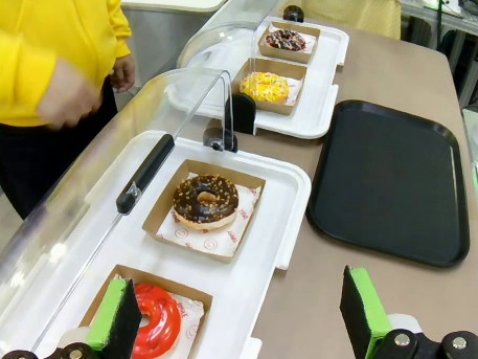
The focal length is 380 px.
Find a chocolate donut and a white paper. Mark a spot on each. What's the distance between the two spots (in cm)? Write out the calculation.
Chocolate donut: at (206, 198), depth ≈ 53.0 cm
White paper: at (221, 241), depth ≈ 50.7 cm
Gap in the image plane ≈ 6.0 cm
Depth gap = 53.0 − 50.7 = 2.3 cm
Total distance = √(gap in the image plane² + depth gap²) = √(6.0² + 2.3²) = 6.4 cm
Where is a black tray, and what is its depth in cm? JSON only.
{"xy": [388, 196], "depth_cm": 55.9}
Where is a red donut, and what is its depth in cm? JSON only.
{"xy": [155, 339], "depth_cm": 38.3}
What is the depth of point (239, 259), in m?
0.489
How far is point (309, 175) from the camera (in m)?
0.595
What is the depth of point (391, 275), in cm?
46.0
